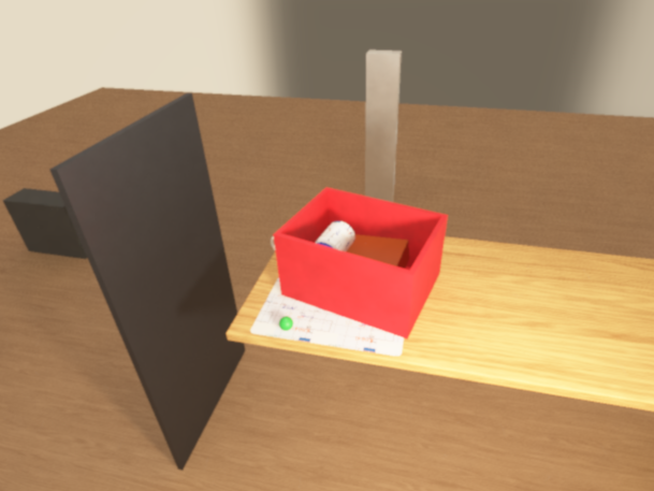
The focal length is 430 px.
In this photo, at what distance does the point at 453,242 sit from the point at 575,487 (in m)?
1.034

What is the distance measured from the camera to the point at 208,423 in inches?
74.92

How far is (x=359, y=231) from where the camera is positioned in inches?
55.61

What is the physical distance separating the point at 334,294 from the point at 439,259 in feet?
1.140

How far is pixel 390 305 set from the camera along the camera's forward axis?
1.115 meters

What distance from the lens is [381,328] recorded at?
3.862 ft

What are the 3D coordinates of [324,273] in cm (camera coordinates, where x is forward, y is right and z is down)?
(117.1, -0.5, 7.6)

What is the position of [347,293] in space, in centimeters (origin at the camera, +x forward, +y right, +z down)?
(117.0, 5.6, 13.1)

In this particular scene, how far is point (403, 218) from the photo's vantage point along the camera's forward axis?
1300mm

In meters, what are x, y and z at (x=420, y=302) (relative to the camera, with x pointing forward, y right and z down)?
(1.187, 0.258, 0.158)

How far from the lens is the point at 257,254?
287.3 centimetres

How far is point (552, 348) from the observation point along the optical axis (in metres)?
1.104

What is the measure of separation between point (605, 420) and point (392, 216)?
4.507 ft

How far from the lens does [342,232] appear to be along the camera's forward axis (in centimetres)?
125.7

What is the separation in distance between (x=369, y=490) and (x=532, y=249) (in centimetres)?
106.2

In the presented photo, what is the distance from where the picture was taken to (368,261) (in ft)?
3.522

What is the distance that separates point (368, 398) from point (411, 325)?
932 mm

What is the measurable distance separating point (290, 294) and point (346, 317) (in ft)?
0.605
